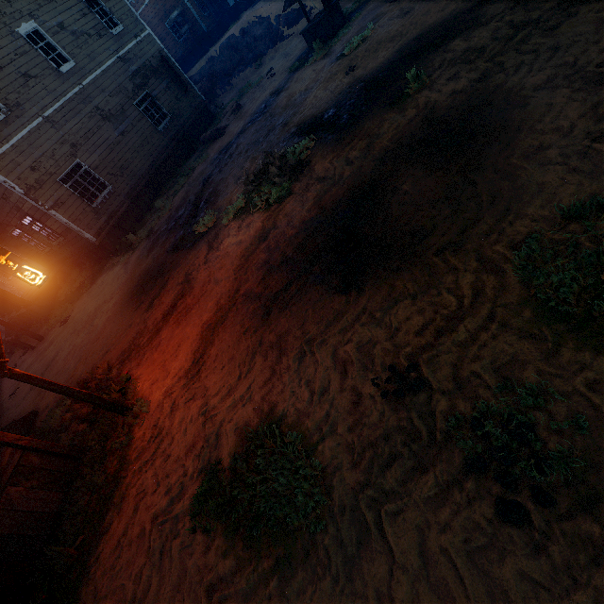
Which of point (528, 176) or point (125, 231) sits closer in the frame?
point (528, 176)

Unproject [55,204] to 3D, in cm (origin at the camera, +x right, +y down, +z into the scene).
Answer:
(-991, -392, 1212)

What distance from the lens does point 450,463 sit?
2484 mm

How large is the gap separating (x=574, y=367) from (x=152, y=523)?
5032 millimetres

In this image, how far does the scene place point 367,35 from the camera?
9797 millimetres

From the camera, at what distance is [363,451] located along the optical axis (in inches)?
116

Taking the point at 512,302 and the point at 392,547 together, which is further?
the point at 512,302

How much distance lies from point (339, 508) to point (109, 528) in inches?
150

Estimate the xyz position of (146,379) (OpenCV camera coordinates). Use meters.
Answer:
(-3.16, 1.58, 6.14)

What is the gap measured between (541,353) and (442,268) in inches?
53.5

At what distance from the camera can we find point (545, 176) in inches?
134

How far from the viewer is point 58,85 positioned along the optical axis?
41.6ft

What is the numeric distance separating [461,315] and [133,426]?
5.67m

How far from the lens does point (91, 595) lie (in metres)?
3.90

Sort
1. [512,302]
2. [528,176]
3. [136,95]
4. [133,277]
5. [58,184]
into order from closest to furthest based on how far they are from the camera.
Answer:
[512,302]
[528,176]
[133,277]
[58,184]
[136,95]

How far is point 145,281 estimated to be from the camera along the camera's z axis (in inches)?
377

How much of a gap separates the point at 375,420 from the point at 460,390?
850mm

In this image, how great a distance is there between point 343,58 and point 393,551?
1284 cm

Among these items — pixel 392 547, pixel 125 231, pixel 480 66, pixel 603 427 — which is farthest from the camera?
pixel 125 231

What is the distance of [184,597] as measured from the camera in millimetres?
3162

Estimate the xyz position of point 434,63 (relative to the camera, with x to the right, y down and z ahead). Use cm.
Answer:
(278, -499, 632)

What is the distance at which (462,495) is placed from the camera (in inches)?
91.6

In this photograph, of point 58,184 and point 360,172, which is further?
point 58,184
